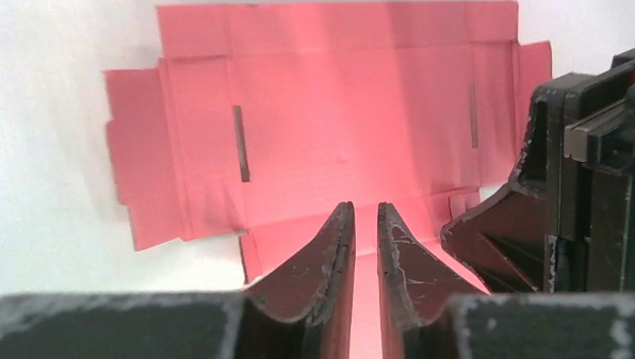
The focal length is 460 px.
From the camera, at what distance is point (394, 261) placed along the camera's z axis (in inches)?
3.69

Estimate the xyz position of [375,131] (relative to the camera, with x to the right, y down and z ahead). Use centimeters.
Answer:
(3.0, -2.4, 22.8)

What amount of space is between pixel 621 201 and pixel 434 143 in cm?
12.5

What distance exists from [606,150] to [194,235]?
0.163 meters

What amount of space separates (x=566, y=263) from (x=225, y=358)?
14.0 centimetres

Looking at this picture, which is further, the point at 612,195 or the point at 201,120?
the point at 201,120

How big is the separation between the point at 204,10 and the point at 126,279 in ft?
0.394

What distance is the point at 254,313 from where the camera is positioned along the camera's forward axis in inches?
1.55

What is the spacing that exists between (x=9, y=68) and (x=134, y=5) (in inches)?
2.25

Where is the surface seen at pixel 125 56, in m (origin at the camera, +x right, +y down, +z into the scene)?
(-0.086, -0.055, 0.213)

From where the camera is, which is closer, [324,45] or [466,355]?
[466,355]

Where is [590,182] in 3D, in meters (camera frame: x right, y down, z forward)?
(0.081, 0.001, 0.126)

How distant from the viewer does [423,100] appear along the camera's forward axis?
230 mm

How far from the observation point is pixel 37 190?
204mm

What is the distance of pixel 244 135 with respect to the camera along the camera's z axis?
0.210m

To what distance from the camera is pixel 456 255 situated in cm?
21.8

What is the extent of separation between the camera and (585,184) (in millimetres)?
126

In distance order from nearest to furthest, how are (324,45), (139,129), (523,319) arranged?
(523,319) → (139,129) → (324,45)

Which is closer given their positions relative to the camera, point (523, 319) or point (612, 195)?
point (523, 319)

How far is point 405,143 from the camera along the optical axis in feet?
0.759

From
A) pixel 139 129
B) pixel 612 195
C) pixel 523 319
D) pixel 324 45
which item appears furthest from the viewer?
pixel 324 45

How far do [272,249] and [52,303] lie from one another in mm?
184

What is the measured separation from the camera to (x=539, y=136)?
137mm
